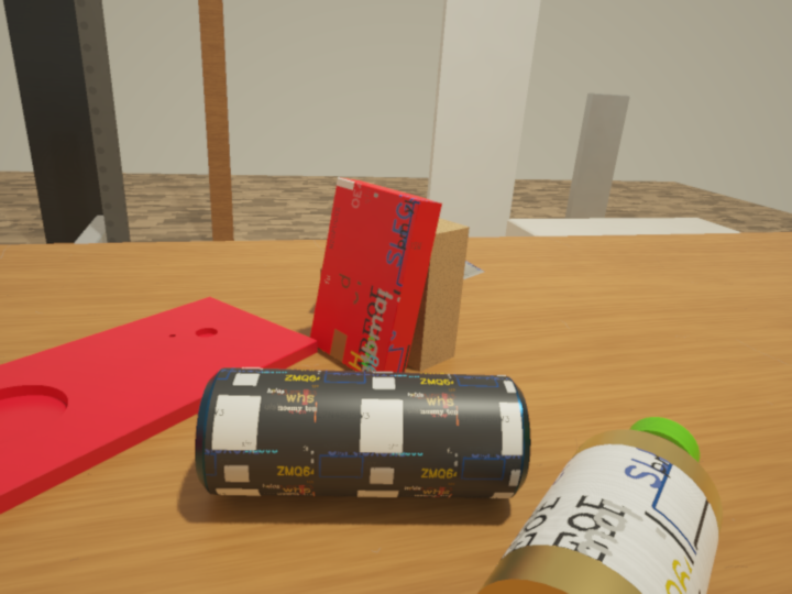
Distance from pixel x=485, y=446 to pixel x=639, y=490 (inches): 2.4
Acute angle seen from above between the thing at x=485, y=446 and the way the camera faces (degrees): 85
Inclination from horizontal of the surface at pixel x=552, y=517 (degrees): 37
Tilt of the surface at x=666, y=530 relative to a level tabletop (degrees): 27
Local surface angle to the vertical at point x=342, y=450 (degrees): 21
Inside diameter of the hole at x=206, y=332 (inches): 0.6
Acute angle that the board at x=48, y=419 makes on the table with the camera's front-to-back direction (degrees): 34
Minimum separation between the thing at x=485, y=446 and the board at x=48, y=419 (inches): 1.4
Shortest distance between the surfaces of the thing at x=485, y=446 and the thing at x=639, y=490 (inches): 0.5
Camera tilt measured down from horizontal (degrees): 22
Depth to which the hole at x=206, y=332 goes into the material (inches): 0.2
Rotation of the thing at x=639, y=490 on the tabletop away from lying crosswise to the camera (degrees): 54
